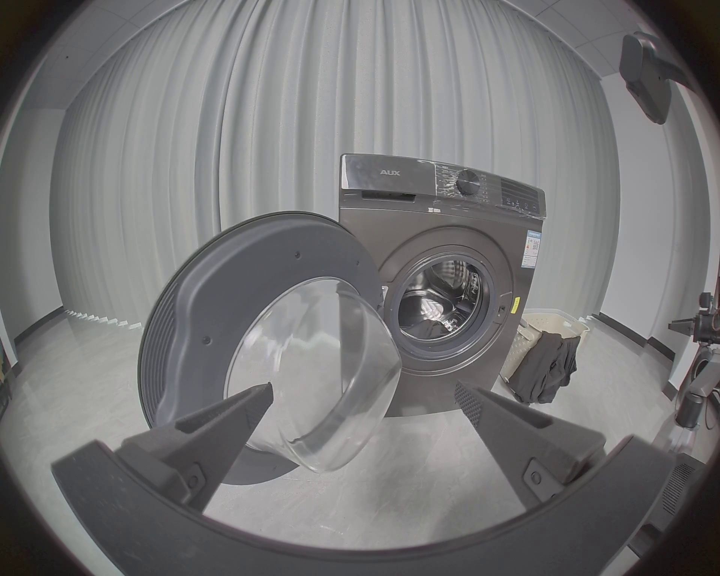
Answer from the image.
Seen from the camera, of the open door seen at column 263, row 338 and the point at column 478, row 354 the further one is the point at column 478, row 354.
From where the picture was taken, the point at column 318, row 113 is about 28.9 in away.
Looking through the camera, the point at column 215, row 384 is about 6.1 in away.
The point at column 322, row 176 has a depth from the camera of 33.6 in.
The direct distance between the point at column 322, row 176 and the point at column 478, row 354 works out to 38.9 in.
